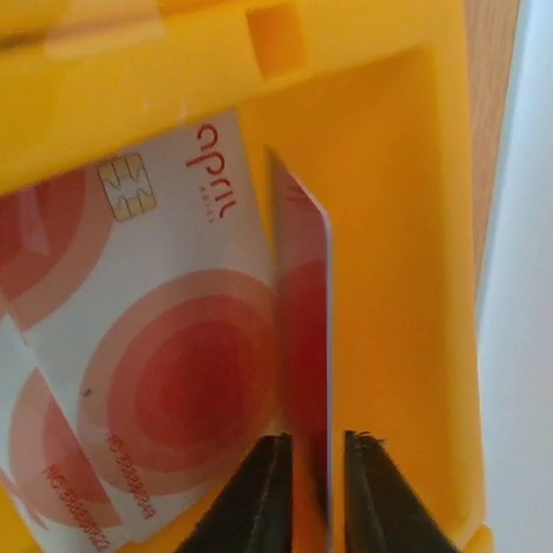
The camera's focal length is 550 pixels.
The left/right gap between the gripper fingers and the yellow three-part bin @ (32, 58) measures 2.4 centimetres left.
